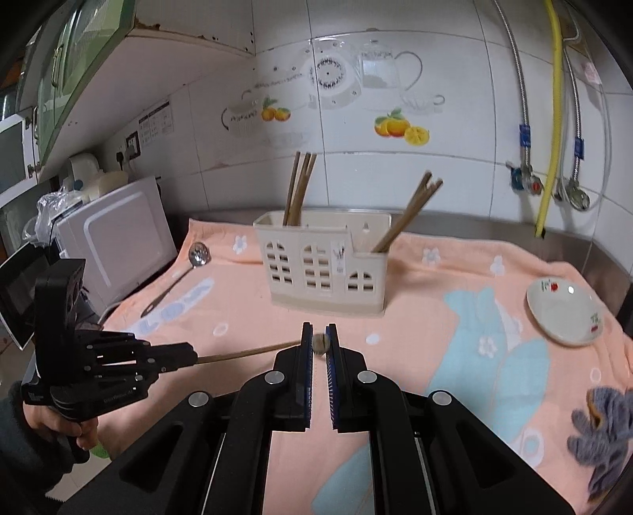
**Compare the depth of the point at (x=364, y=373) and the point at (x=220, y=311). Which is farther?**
point at (x=220, y=311)

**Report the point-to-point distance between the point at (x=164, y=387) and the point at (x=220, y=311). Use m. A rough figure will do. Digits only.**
0.18

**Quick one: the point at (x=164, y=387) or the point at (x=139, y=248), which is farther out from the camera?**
point at (x=139, y=248)

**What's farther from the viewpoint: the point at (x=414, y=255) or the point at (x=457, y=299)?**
point at (x=414, y=255)

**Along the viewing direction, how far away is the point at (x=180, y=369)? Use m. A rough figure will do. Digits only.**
0.29

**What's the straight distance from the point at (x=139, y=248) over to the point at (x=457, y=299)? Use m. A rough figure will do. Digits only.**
0.70

